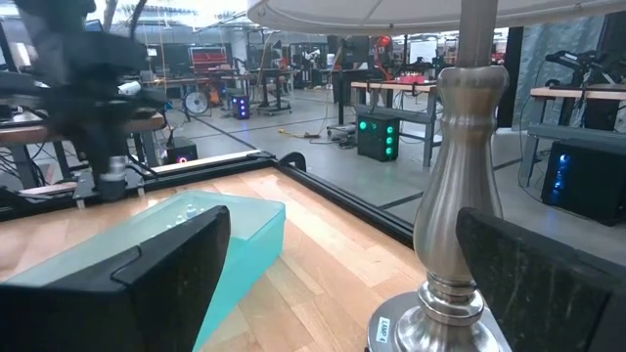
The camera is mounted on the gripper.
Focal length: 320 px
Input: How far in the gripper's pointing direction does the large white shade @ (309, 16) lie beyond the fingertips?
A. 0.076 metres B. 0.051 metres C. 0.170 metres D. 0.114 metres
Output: C. 0.170 metres
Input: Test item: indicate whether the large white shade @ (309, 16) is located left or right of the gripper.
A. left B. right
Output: A. left
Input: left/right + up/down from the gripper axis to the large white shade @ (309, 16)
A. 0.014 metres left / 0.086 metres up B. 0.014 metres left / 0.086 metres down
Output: A. 0.014 metres left / 0.086 metres up
